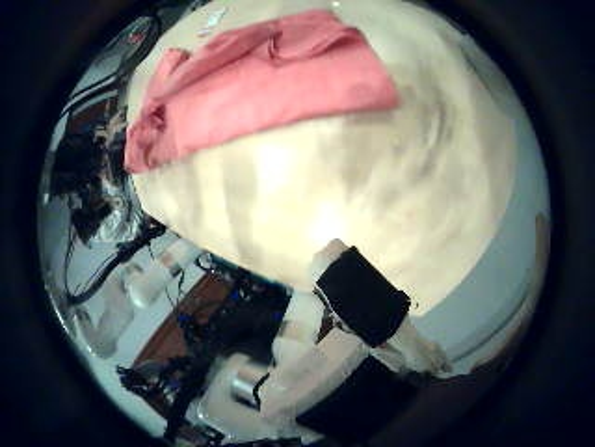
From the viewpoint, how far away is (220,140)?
0.649ft

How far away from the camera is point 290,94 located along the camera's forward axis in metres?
0.139

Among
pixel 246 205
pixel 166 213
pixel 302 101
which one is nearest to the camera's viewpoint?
pixel 302 101

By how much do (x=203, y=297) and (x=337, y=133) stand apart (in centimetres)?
183.8

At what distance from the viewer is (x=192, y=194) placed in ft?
0.946

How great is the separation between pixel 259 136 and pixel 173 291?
1.939m

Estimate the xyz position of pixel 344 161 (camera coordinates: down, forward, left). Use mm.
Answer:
(-75, 164, -67)

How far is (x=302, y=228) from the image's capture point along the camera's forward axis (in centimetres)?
23.5

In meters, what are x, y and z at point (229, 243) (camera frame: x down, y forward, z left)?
(0.057, 0.325, 0.155)

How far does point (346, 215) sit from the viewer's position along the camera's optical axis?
19.9 cm

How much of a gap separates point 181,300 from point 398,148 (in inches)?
78.53

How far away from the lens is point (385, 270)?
222 mm

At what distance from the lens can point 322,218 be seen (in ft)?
0.704

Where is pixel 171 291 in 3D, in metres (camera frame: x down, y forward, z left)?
(0.841, 1.192, 1.417)

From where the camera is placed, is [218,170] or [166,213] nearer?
[218,170]

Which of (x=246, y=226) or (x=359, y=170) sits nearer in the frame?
(x=359, y=170)

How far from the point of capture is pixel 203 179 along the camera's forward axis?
255 mm

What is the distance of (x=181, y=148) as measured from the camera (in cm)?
22.7

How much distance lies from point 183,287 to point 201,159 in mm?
1754

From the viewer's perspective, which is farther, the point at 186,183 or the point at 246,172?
the point at 186,183

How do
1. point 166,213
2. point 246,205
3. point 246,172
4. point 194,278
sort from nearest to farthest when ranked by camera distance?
point 246,172, point 246,205, point 166,213, point 194,278

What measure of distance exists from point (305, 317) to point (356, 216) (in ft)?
0.819

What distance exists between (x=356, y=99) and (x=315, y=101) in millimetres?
49
